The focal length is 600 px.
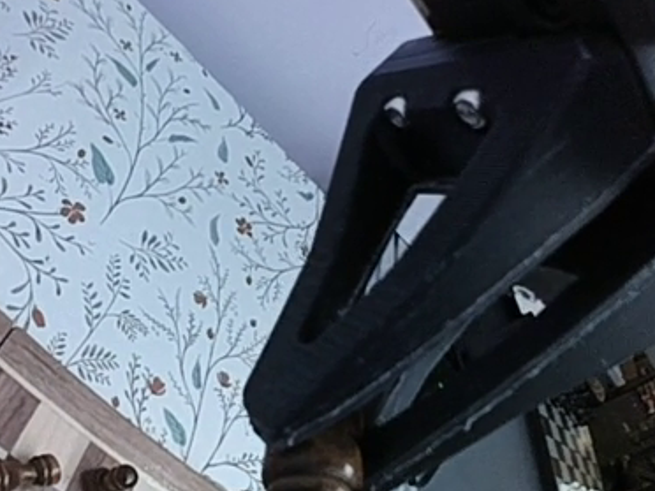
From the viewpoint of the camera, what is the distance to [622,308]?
9.4 cm

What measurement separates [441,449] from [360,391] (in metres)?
0.02

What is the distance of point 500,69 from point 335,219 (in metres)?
0.04

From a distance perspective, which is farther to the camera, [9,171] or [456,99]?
[9,171]

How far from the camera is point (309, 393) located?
88 mm

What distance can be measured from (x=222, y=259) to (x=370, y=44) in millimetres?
277

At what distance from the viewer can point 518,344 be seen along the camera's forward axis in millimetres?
96

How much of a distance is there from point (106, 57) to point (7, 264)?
0.22 meters

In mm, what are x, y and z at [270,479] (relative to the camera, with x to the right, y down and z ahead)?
(-9, 37, 90)

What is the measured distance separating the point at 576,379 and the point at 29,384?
0.744 feet

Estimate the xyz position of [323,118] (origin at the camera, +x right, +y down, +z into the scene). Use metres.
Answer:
(-0.004, -0.134, 0.625)

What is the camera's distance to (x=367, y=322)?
0.09 m

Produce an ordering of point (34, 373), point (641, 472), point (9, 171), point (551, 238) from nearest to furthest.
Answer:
point (551, 238)
point (34, 373)
point (9, 171)
point (641, 472)

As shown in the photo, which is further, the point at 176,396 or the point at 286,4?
the point at 286,4

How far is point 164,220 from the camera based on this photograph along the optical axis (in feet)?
1.33

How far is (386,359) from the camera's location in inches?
3.41

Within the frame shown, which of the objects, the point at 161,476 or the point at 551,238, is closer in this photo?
the point at 551,238

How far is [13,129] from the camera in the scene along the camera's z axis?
32.9 centimetres

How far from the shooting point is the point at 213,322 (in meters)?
0.40

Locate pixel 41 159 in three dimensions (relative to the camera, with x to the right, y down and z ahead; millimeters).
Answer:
(-176, -52, 338)

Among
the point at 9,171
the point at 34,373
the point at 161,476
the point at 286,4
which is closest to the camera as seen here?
the point at 34,373

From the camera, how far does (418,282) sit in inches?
3.35

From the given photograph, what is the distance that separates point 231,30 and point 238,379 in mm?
359
